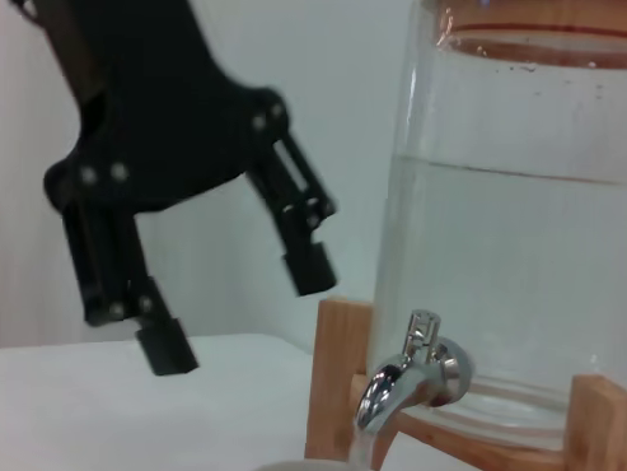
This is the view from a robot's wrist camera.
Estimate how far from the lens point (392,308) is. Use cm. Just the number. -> 38.8
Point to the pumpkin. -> Not in view
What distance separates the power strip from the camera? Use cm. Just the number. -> No power strip in view
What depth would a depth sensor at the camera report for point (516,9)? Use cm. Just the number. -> 33.8
